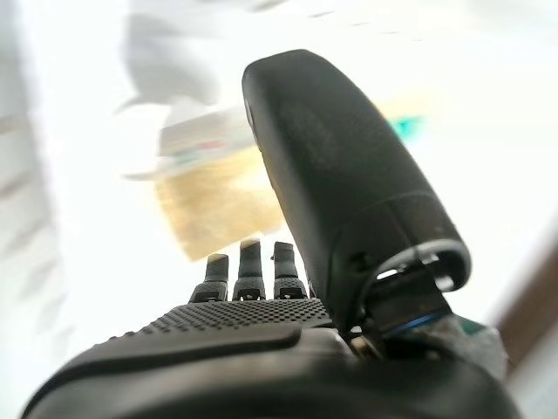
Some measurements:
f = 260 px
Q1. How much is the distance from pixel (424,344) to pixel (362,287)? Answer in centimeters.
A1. 1.4

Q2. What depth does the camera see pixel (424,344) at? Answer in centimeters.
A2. 4.8

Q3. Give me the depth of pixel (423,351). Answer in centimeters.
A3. 4.8

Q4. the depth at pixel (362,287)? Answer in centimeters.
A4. 5.2

